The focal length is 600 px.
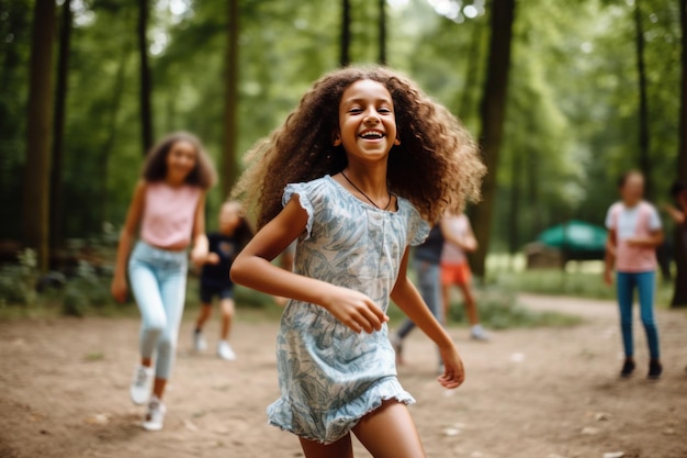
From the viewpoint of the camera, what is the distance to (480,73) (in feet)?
74.7

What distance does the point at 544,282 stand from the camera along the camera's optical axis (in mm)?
21797

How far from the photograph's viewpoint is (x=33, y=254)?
1038cm

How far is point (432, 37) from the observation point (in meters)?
20.5

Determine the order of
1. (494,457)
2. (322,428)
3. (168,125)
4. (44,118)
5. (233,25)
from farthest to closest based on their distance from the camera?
1. (168,125)
2. (233,25)
3. (44,118)
4. (494,457)
5. (322,428)

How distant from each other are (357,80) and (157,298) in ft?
9.01

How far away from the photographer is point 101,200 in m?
23.6

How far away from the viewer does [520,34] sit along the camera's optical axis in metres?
18.3

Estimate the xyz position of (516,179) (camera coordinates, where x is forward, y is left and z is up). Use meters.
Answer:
(28.02, -8.09, 2.31)

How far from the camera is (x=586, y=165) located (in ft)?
124

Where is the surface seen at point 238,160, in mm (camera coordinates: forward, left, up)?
(22781, 3987, 2588)

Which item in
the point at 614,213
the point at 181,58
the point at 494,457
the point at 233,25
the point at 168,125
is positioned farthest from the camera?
the point at 168,125

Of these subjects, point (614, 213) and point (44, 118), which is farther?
point (44, 118)

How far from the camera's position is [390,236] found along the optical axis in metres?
2.40

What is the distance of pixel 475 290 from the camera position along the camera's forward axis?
12977 mm

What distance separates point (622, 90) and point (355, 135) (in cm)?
2025

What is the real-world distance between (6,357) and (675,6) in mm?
16369

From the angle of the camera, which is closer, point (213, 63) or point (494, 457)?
point (494, 457)

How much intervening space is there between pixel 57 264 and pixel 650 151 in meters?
17.1

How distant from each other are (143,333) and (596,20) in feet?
67.9

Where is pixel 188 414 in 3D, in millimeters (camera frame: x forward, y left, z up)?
(5227, 1355, -1619)

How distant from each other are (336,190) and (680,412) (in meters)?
4.36

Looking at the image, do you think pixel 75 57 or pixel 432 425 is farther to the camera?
pixel 75 57
